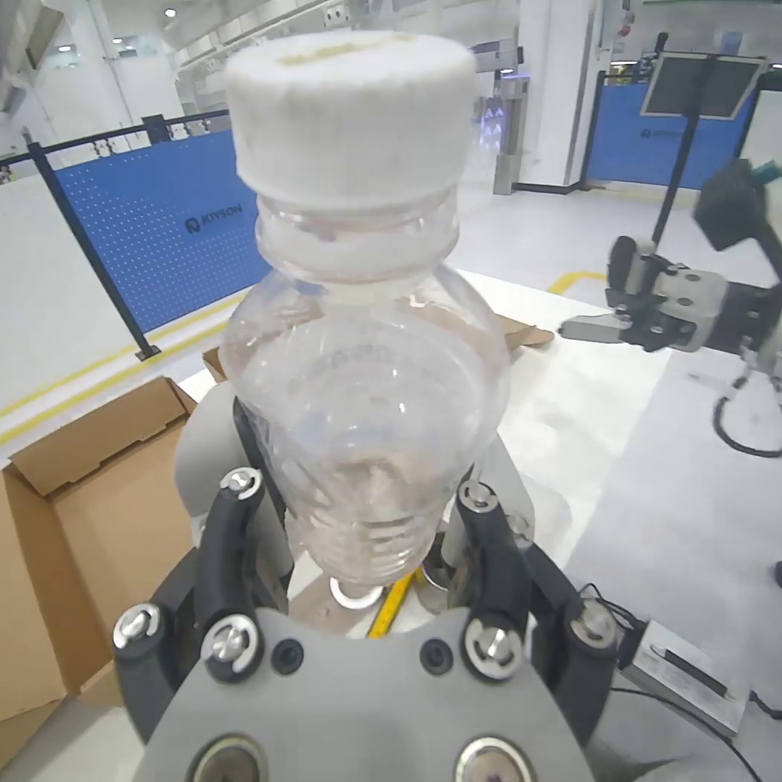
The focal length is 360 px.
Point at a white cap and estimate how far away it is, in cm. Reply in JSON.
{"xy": [340, 119], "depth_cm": 4.8}
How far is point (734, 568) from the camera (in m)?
0.912
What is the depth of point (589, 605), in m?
0.072
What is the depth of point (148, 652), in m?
0.064
